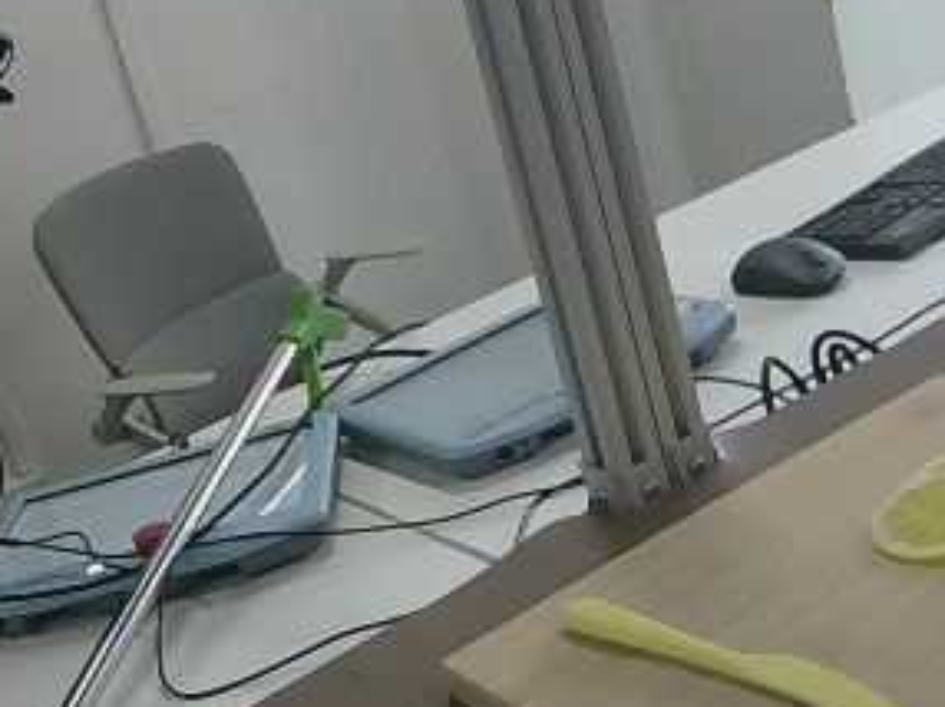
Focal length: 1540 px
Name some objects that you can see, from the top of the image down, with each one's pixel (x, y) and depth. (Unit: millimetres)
black computer mouse: [797, 265]; 1353 mm
gray office chair: [170, 265]; 2391 mm
blue plastic tray: [487, 401]; 1225 mm

